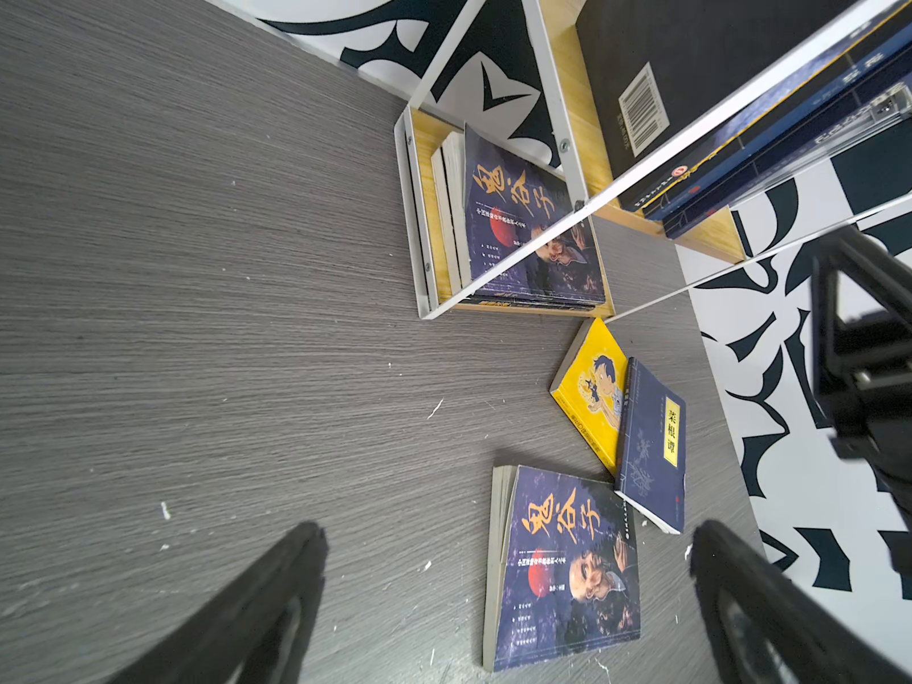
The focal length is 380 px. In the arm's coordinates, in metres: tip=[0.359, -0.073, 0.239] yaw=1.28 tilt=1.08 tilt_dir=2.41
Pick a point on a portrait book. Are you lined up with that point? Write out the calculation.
Portrait book: at (562, 599)
Where the gripper would land if lowered straight down: (285, 539)
Offset right in the image ≈ 0.254 m
Offset up in the image ≈ -0.053 m
Image right, in the arm's axes = (cos(yaw), sin(yaw)) = (cos(1.28), sin(1.28)) = (0.287, 0.958)
Image up, in the arm's axes = (-sin(yaw), cos(yaw)) = (-0.958, 0.287)
Move = offset right * image right + offset up * image up = 0.254 * (0.287, 0.958) + (-0.053) * (-0.958, 0.287) = (0.124, 0.228) m
New position = tip + move = (0.359, -0.073) + (0.124, 0.228) = (0.483, 0.155) m
Length of the move = sqrt(0.124^2 + 0.228^2) = 0.260 m
Lined up (within 0.02 m)? 0.260 >= 0.02, so no
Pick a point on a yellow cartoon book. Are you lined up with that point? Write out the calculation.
Yellow cartoon book: at (589, 383)
Where the gripper would land if lowered straight down: (285, 539)
Offset right in the image ≈ 0.313 m
Offset up in the image ≈ 0.160 m
Image right, in the arm's axes = (cos(yaw), sin(yaw)) = (cos(1.28), sin(1.28)) = (0.287, 0.958)
Image up, in the arm's axes = (-sin(yaw), cos(yaw)) = (-0.958, 0.287)
Move = offset right * image right + offset up * image up = 0.313 * (0.287, 0.958) + 0.160 * (-0.958, 0.287) = (-0.063, 0.346) m
New position = tip + move = (0.359, -0.073) + (-0.063, 0.346) = (0.296, 0.273) m
Length of the move = sqrt((-0.063)^2 + 0.346^2) = 0.352 m
Lined up (within 0.02 m)? 0.352 >= 0.02, so no
